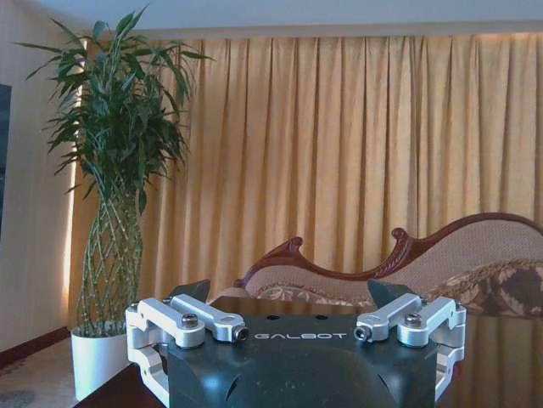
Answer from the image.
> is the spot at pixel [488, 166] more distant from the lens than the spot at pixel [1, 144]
yep
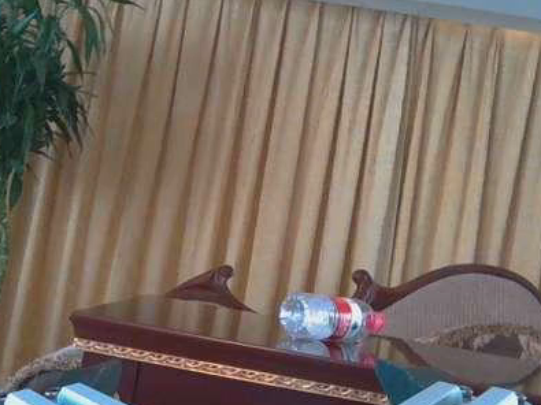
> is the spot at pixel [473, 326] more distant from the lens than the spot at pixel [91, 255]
nope
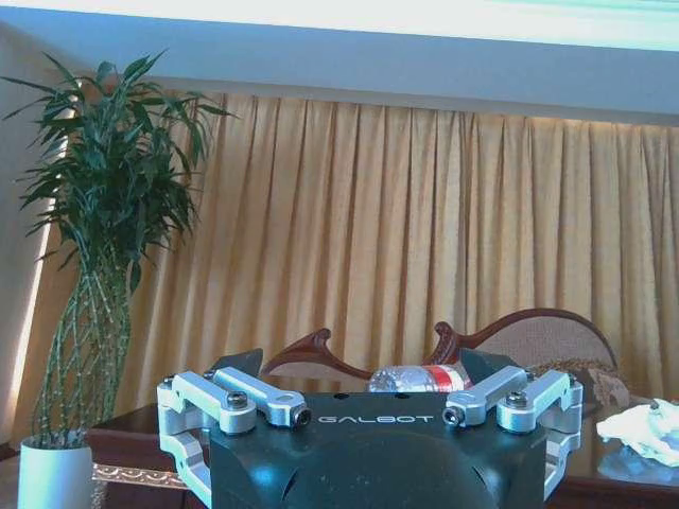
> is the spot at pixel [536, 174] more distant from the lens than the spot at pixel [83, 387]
yep
